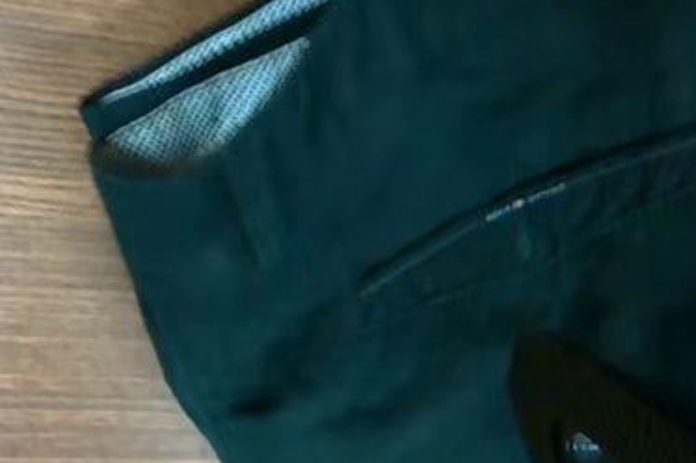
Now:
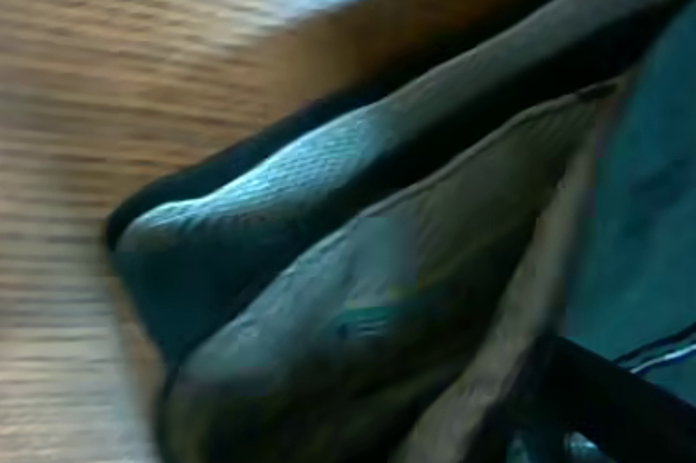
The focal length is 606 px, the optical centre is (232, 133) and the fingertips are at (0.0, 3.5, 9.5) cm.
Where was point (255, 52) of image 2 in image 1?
[160, 3]
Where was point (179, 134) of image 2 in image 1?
[121, 52]
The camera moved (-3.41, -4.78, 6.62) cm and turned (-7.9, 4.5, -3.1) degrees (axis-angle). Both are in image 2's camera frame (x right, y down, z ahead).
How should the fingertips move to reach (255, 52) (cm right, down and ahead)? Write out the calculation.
In image 1: (160, 3)
Lens distortion: small
Without the rotation = (160, 3) rotated by (7.9, -4.5, 3.1) degrees = (117, -95)
Shift in y = -95 - 52 = -147 px
Pixels from centre = -95 - 133 = -228 px
Depth = (focal length · move down - pixels from centre · move ahead) / shift = (606 · (-4.78) - (-228) · 6.62) / (-147) = (-2896.68 - (-1509.36)) / (-147) = -1387.32 / (-147) = 9.4 cm
Right of the camera = (x - centre x) · depth / focal length = (255 - 232) · 9.4 / 606 = 0.4 cm
Down from the camera = (y - centre y) · depth / focal length = (52 - 133) · 9.4 / 606 = -1.3 cm
Offset = (right, down, depth) - fingertips = (0.4, -1.3, 9.4) - (0.0, 3.5, 9.5) = (0.4, -4.8, -0.1) cm
Would closing now pinch that exact spot? no
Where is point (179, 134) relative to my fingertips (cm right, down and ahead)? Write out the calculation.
In image 1: (121, 52)
Lens distortion: small
Without the rotation = (121, 52) rotated by (7.9, -4.5, 3.1) degrees = (74, -45)
Shift in y = -45 - 134 = -179 px
Pixels from centre = -45 - 133 = -178 px
Depth = (focal length · move down - pixels from centre · move ahead) / shift = (606 · (-4.78) - (-178) · 6.62) / (-179) = (-2896.68 - (-1178.36)) / (-179) = -1718.32 / (-179) = 9.6 cm
Right of the camera = (x - centre x) · depth / focal length = (179 - 232) · 9.6 / 606 = -0.8 cm
Down from the camera = (y - centre y) · depth / focal length = (134 - 133) · 9.6 / 606 = 0.0 cm
Offset = (right, down, depth) - fingertips = (-0.8, 0.0, 9.6) - (0.0, 3.5, 9.5) = (-0.8, -3.5, 0.1) cm
Would closing now pinch that exact spot? no
